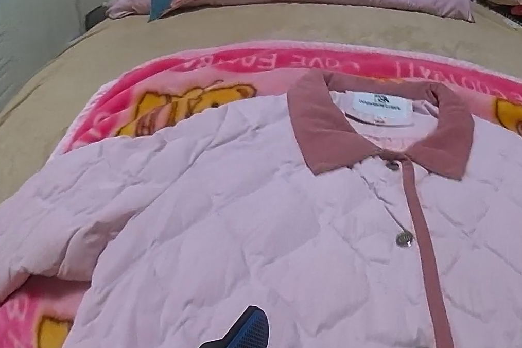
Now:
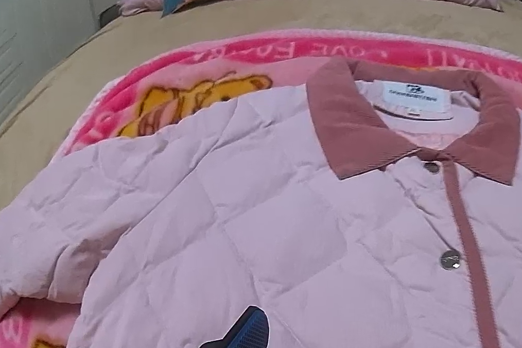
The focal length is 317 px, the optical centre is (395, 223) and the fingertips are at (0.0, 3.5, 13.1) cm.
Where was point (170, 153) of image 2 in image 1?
[170, 151]
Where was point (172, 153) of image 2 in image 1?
[172, 150]
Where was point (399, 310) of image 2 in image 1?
[361, 276]
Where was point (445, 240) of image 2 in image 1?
[400, 224]
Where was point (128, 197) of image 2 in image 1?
[135, 187]
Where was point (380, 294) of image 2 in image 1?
[346, 264]
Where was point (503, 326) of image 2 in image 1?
[448, 292]
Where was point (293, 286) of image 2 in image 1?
[277, 258]
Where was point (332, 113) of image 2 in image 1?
[309, 120]
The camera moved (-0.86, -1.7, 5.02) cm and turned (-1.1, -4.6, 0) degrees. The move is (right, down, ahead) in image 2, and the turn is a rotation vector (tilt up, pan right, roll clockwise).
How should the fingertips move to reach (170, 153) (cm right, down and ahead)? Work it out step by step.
Match in image 1: (170, 151)
Lens distortion: too large to triangulate
Depth ≈ 23.3 cm
Right of the camera ≈ -20.8 cm
Down from the camera ≈ -6.4 cm
From the fingertips = (right, down, depth) - fingertips = (-20.8, -6.4, 23.3) - (0.0, 3.5, 13.1) = (-20.8, -9.9, 10.2) cm
Between the fingers? no
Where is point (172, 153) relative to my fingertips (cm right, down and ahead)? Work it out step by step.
Match in image 1: (172, 150)
Lens distortion: too large to triangulate
Depth ≈ 23.4 cm
Right of the camera ≈ -20.6 cm
Down from the camera ≈ -6.5 cm
From the fingertips = (right, down, depth) - fingertips = (-20.6, -6.5, 23.4) - (0.0, 3.5, 13.1) = (-20.6, -10.0, 10.3) cm
Between the fingers? no
